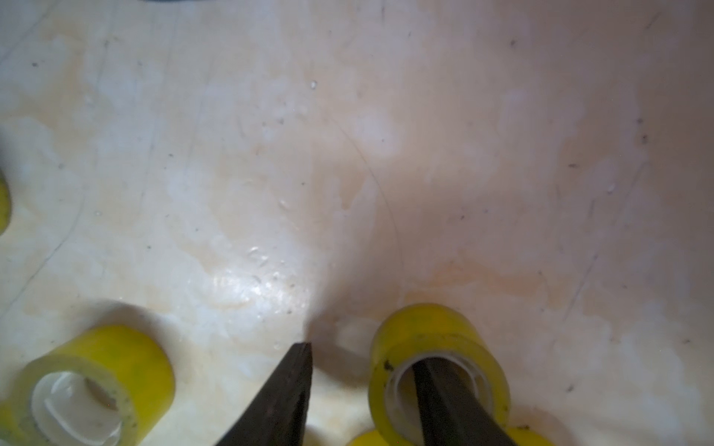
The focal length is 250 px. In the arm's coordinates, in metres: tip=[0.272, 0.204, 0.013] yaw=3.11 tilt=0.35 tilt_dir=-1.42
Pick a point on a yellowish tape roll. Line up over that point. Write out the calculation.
Yellowish tape roll: pixel (427, 330)
Where the gripper would land: (359, 353)
Error right in the picture ~ 0.023 m
Error up in the picture ~ 0.019 m
Picture right, in the arm's axes = (cos(yaw), sin(yaw)) = (cos(3.11), sin(3.11)) = (-1.000, 0.032)
Picture up, in the arm's axes = (-sin(yaw), cos(yaw)) = (-0.032, -1.000)
Move = error right * picture right + error up * picture up = 0.023 * (-1.000, 0.032) + 0.019 * (-0.032, -1.000) = (-0.024, -0.018) m
New position = tip + move = (0.272, 0.204) + (-0.024, -0.018) = (0.248, 0.186) m
Distance to move = sqrt((-0.024)**2 + (-0.018)**2) = 0.030 m
Lined up to begin with (within 0.02 m)? 0.030 >= 0.02, so no
